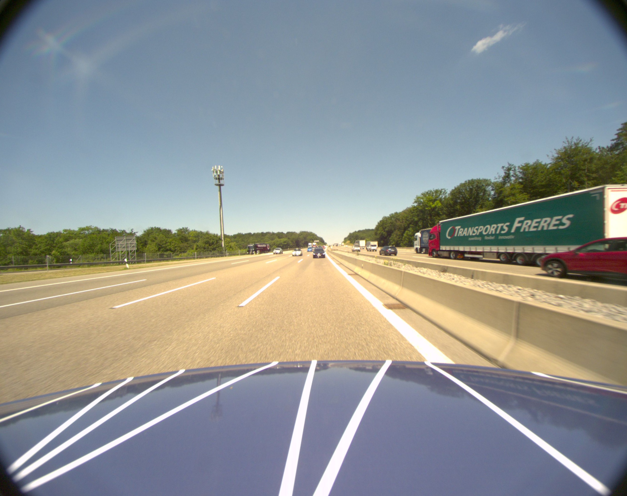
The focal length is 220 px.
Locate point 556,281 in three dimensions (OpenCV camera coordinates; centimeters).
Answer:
(1003, 128, 912)

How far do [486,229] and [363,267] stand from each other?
12.8 m

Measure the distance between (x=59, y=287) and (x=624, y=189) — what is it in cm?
2619

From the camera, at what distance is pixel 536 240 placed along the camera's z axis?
43.5 feet

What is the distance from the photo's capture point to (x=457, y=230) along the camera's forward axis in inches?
818

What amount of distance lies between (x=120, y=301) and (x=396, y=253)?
91.4 feet

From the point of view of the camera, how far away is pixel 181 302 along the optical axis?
23.7ft

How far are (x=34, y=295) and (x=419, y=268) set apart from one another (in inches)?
620

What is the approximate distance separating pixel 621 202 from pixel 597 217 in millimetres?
978

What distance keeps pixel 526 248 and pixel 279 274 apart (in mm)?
15722

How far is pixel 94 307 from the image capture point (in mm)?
6780

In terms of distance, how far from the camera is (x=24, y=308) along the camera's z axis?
6.86 m

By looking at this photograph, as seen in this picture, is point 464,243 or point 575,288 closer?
point 575,288

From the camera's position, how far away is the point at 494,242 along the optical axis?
1645 centimetres

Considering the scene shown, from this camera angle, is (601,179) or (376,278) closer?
(376,278)

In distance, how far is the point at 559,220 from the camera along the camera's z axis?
12.0 metres

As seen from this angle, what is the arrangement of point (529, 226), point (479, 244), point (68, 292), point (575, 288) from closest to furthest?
point (575, 288)
point (68, 292)
point (529, 226)
point (479, 244)

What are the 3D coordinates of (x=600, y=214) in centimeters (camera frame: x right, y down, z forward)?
(1327, -168, 1022)

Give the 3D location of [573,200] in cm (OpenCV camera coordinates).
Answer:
(1332, -255, 1134)

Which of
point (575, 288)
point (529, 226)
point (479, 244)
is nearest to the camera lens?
point (575, 288)

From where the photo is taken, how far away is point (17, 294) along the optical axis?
9130 millimetres

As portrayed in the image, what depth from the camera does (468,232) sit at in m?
19.3

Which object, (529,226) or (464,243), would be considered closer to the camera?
(529,226)
